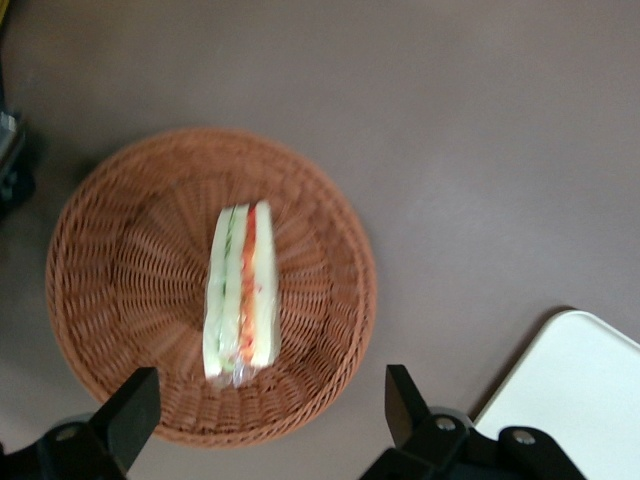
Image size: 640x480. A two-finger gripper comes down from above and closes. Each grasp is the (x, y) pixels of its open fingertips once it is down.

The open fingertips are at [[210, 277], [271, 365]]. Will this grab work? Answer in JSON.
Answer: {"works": false, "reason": "slips"}

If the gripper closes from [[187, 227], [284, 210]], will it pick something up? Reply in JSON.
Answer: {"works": false, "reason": "off_balance"}

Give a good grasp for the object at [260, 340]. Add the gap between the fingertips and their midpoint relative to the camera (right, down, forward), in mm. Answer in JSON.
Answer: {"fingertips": [[188, 330], [295, 314]], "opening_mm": 84, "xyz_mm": [-63, 60, 300]}

